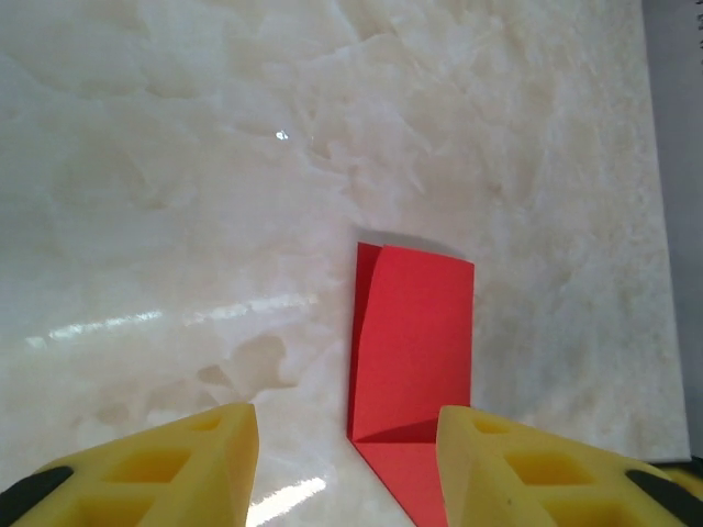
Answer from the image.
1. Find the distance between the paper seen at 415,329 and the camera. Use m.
The camera is 0.242 metres from the paper seen at 415,329.
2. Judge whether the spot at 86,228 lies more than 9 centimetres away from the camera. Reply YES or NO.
YES
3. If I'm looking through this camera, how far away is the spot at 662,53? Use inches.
24.0 inches, roughly.
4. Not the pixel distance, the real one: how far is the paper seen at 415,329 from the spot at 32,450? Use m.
~0.177 metres
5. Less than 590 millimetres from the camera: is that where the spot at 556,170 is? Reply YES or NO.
YES
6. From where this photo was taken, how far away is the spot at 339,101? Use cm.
It's about 22.3 centimetres away.
